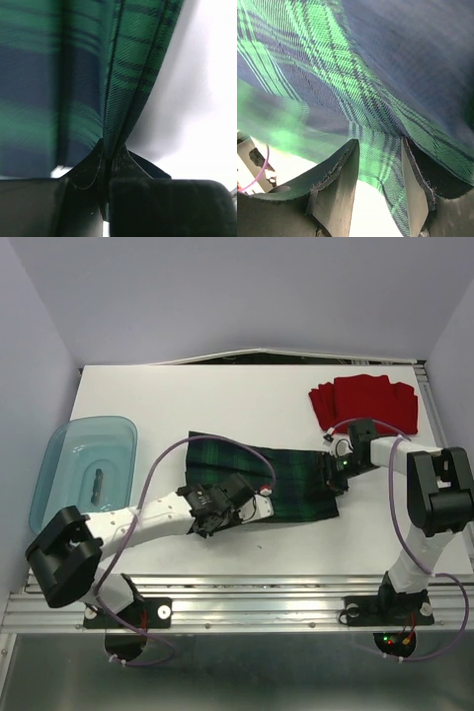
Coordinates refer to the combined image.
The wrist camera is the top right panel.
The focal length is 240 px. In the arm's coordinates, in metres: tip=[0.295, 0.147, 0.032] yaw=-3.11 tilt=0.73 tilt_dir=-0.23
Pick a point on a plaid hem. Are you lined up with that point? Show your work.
Plaid hem: at (388, 147)
Going straight down, the gripper lands at: (383, 141)
Error right in the picture ≈ 0.004 m
Error up in the picture ≈ -0.002 m
Picture right, in the arm's axes = (cos(yaw), sin(yaw)) = (cos(-3.11), sin(-3.11)) = (-1.000, -0.032)
Picture up, in the arm's axes = (-sin(yaw), cos(yaw)) = (0.032, -1.000)
Move = error right × picture right + error up × picture up = 0.004 × (-1.000, -0.032) + (-0.002) × (0.032, -1.000) = (-0.004, 0.002) m
Target = tip + move = (0.295, 0.147) + (-0.004, 0.002) = (0.291, 0.149) m
Length of the move = √((-0.004)² + 0.002²) = 0.004 m
Lined up (within 0.02 m)? 0.004 < 0.02, so yes
